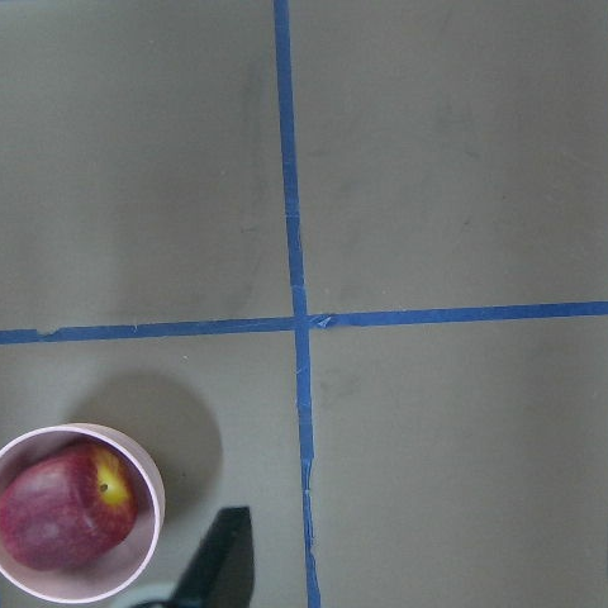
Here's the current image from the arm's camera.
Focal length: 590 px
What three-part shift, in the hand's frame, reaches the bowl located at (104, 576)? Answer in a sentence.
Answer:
You'd move 201 mm to the left, 148 mm down and 216 mm forward.
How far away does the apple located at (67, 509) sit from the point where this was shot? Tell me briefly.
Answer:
Looks like 364 mm.
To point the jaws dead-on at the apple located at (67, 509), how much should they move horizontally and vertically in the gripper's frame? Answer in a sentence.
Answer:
To line the gripper up with the apple located at (67, 509) in its own frame, it should move 210 mm to the left and 89 mm down.
